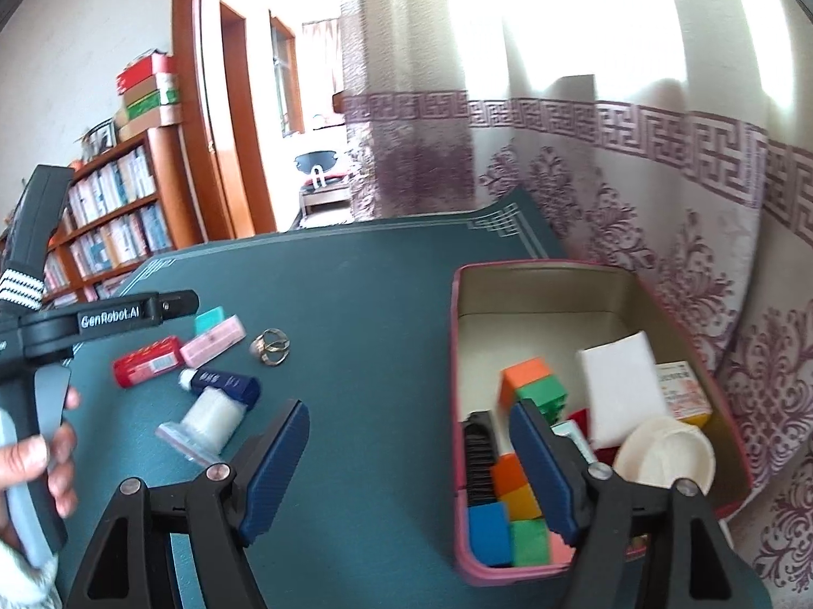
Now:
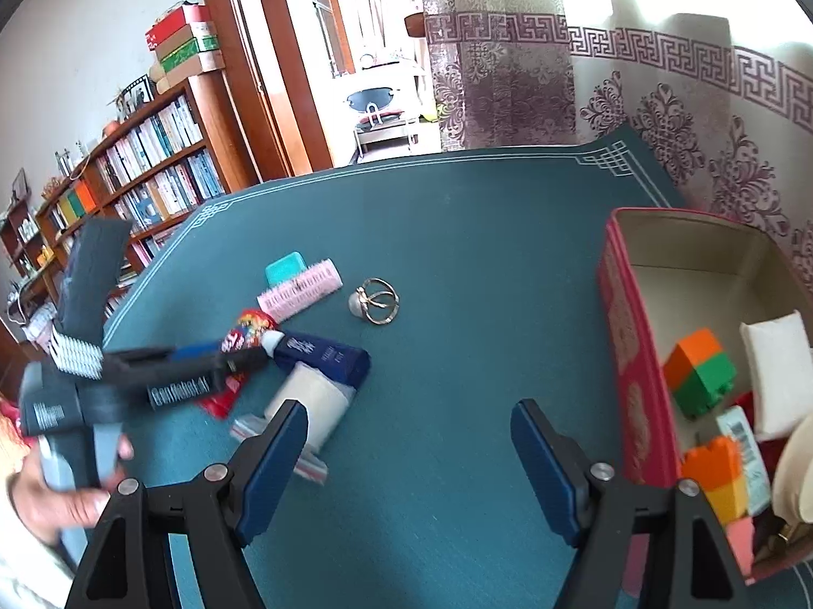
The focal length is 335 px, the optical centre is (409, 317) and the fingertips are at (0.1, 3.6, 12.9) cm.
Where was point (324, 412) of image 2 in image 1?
[224, 423]
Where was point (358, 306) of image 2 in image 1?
[256, 351]
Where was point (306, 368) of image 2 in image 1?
[212, 390]
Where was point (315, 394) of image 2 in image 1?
[218, 409]
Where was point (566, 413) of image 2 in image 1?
[404, 436]
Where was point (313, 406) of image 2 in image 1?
[215, 417]
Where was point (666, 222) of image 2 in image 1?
[518, 273]
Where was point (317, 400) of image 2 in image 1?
[219, 413]
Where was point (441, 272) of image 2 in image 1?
[326, 325]
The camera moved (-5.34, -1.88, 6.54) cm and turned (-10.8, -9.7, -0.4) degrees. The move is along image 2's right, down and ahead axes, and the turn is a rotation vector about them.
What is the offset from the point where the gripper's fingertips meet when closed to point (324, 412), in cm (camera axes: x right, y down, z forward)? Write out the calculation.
Same point in image 1: (224, 423)
Lens distortion: too large to triangulate
Depth by eye ≈ 18.0 cm
Right of the camera ≈ -4.8 cm
Down from the camera ≈ 5.3 cm
Offset = (right, down, depth) - fingertips = (-4.8, 5.3, 18.0) - (0.1, 3.6, 12.9) = (-4.9, 1.7, 5.1) cm
If I closed now, would that point be between the fingertips? no
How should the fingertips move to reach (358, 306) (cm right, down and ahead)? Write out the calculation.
Same point in image 1: (256, 351)
Lens distortion: too large to triangulate
Depth by eye ≈ 24.2 cm
Right of the camera = (x - centre x) * depth / focal length = (358 - 409) * 24.2 / 335 = -3.7 cm
Down from the camera = (y - centre y) * depth / focal length = (306 - 317) * 24.2 / 335 = -0.8 cm
Offset = (right, down, depth) - fingertips = (-3.7, -0.8, 24.2) - (0.1, 3.6, 12.9) = (-3.8, -4.4, 11.3) cm
If I closed now, would that point be between the fingertips? no
